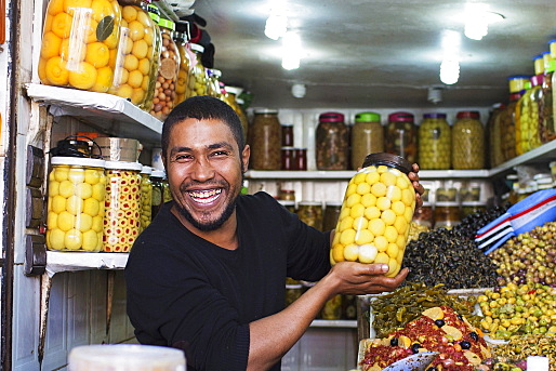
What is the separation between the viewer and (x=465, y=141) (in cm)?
573

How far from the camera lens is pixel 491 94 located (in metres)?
5.66

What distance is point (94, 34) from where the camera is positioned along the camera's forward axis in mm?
2608

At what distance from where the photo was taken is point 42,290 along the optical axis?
9.05ft

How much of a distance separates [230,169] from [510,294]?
164 centimetres

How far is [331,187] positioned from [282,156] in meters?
0.45

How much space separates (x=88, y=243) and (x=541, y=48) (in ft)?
9.08

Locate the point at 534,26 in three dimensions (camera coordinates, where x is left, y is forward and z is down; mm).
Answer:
(-1216, 4016, -751)

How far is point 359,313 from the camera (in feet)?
13.8

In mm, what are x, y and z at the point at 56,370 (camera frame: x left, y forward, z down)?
(786, 3008, 659)

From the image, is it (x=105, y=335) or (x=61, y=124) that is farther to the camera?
(x=105, y=335)

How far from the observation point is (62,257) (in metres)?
2.70

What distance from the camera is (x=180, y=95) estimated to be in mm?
3416

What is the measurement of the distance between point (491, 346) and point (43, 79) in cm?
166

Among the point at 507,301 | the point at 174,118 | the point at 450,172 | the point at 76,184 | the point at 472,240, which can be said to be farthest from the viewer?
the point at 450,172

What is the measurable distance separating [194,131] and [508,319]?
1.60 m

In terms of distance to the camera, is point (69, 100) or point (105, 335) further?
point (105, 335)

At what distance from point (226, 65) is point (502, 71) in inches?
64.1

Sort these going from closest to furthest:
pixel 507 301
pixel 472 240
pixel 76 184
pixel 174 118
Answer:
pixel 174 118 → pixel 76 184 → pixel 507 301 → pixel 472 240

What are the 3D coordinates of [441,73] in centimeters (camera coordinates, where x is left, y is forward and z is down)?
(-85, 438, -58)

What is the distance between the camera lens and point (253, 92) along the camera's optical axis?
5.82 meters

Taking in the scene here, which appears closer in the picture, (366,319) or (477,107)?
(366,319)

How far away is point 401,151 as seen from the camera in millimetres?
5845
